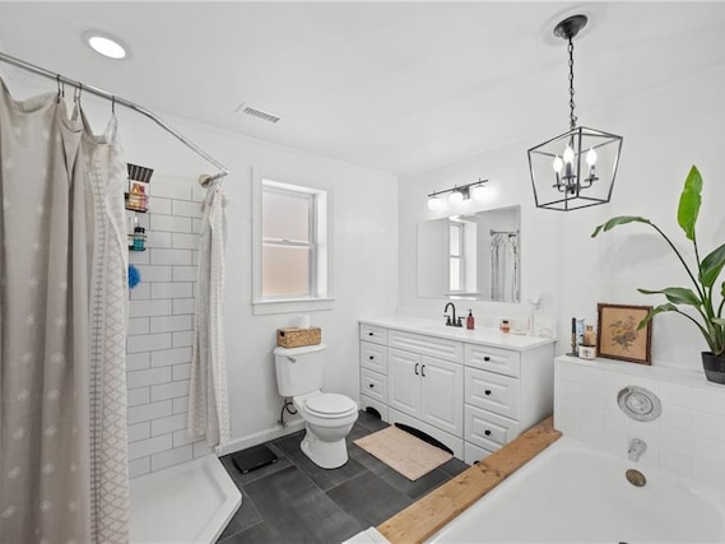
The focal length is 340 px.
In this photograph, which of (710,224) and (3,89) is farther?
(710,224)

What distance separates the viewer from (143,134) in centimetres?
223

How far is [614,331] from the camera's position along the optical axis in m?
2.25

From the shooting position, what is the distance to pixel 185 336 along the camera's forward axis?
223 centimetres

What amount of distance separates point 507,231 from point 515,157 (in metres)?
0.60

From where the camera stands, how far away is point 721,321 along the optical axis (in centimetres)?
159

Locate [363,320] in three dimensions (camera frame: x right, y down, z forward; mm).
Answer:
(3, 486, 3398)

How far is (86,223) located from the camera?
40.7 inches

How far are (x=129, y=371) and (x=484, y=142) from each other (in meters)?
3.11

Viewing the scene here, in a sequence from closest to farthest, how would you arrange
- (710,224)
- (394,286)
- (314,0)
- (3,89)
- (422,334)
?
(3,89)
(314,0)
(710,224)
(422,334)
(394,286)

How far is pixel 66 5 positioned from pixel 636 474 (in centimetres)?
345

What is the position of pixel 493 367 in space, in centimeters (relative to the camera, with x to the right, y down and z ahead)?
(90, 66, 238)

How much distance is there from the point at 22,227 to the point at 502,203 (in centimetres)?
298

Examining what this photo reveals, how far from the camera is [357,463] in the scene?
2446 mm

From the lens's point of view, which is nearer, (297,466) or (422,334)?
(297,466)

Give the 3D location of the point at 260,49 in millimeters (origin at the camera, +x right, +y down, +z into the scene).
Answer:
(-517, -1121, 1679)

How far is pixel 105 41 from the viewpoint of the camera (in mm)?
1589

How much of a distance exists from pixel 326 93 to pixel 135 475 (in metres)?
2.67

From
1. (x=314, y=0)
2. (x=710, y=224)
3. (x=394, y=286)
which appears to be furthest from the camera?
(x=394, y=286)

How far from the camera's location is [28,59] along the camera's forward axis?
1689 millimetres

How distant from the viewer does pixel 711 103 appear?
200cm

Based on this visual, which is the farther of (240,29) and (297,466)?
(297,466)

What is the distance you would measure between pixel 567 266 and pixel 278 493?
2.51 meters
